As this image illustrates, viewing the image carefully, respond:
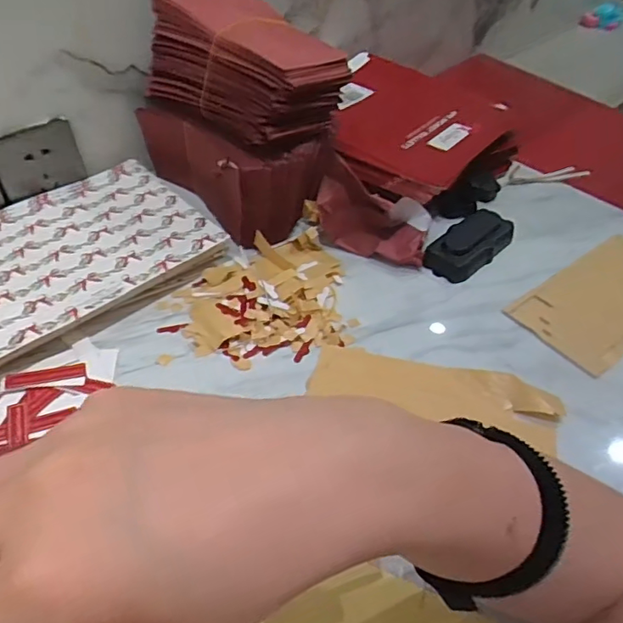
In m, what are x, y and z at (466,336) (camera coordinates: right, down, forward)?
(0.138, 0.022, 0.496)

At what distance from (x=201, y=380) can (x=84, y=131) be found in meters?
0.316

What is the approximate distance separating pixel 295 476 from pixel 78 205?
497 mm

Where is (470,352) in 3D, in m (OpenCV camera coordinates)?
(0.137, 0.036, 0.479)

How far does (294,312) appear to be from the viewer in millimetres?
500

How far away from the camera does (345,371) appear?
46.8 cm

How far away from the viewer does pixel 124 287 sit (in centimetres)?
48.3

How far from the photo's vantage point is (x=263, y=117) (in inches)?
19.51

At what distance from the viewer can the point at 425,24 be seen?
896 millimetres

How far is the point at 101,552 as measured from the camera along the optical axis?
0.128 meters

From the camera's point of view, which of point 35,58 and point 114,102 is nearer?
point 35,58

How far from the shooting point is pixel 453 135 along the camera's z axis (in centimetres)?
63.7

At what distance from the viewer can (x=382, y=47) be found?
891 millimetres

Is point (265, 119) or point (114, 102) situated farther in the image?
point (114, 102)

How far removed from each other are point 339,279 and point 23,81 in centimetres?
35.5

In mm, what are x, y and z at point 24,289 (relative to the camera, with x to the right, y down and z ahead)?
(-250, -20, 484)

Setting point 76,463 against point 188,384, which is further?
point 188,384

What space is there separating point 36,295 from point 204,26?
0.282 m

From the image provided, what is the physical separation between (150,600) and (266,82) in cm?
44.0

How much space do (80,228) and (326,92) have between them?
27.2cm

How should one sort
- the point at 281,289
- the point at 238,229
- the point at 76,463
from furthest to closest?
the point at 238,229 → the point at 281,289 → the point at 76,463

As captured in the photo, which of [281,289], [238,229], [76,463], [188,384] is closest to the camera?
[76,463]

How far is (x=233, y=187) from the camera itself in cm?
53.1
